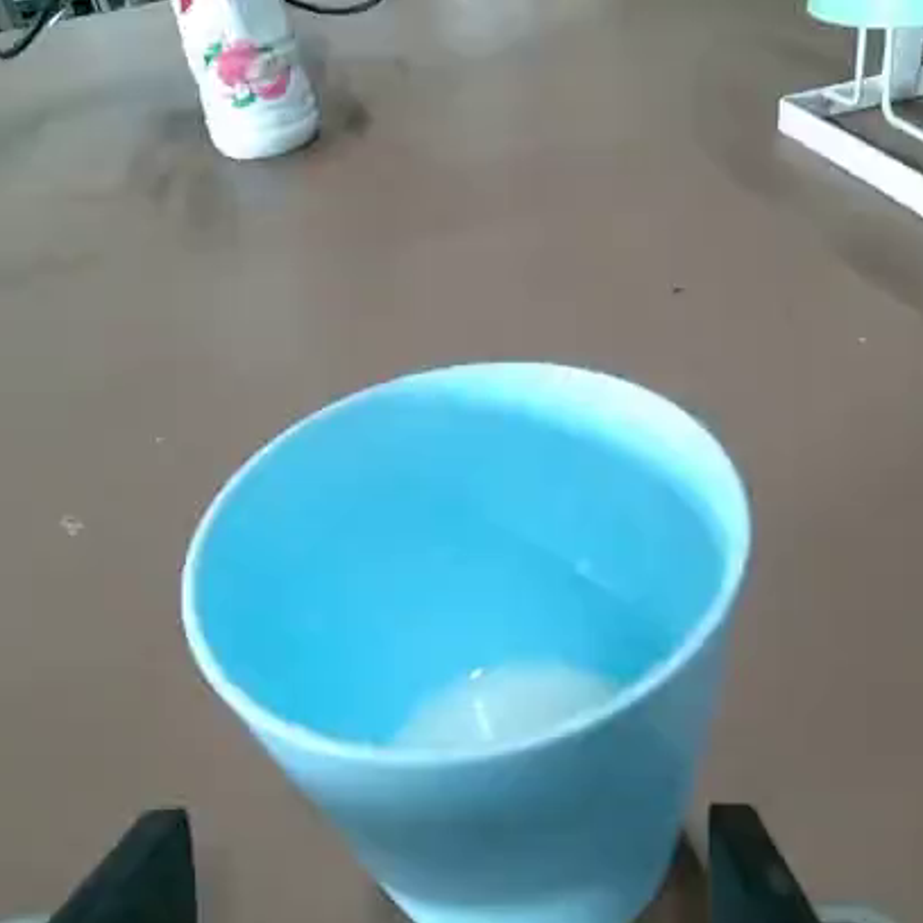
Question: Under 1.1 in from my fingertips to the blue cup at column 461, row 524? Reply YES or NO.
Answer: NO

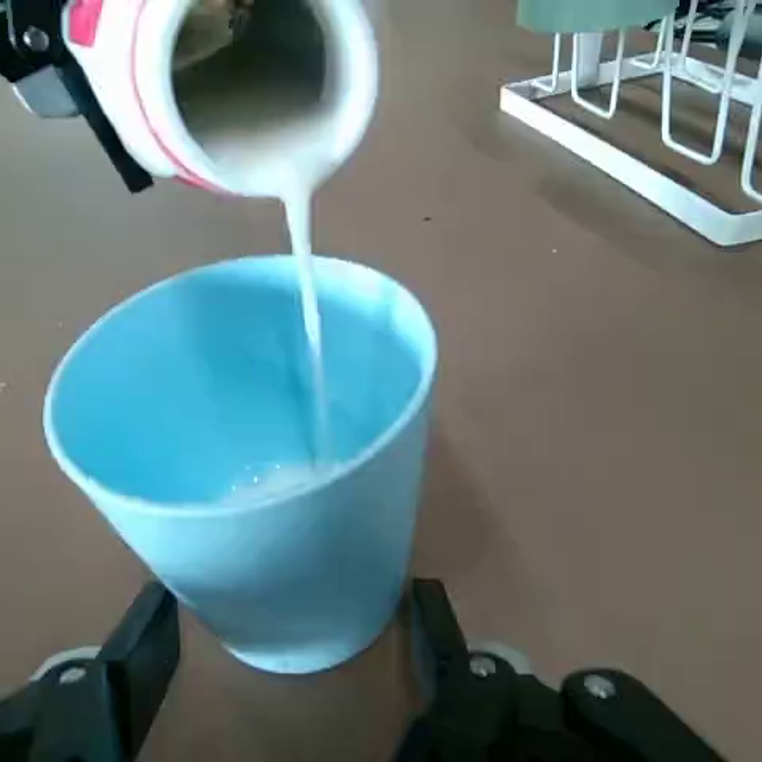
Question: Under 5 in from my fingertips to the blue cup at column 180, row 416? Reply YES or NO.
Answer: YES

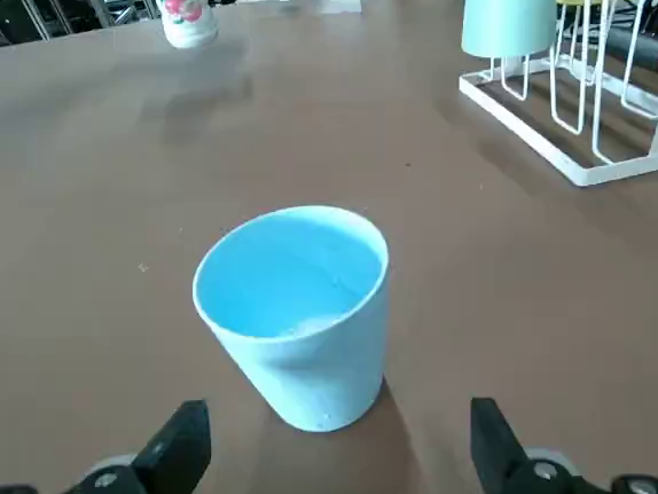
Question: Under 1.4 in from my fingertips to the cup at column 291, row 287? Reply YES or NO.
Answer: NO

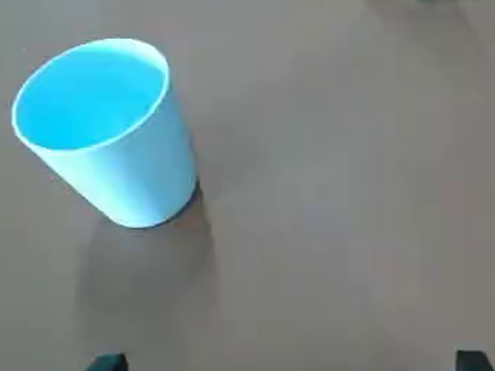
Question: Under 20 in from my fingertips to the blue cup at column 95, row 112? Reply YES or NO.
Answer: YES

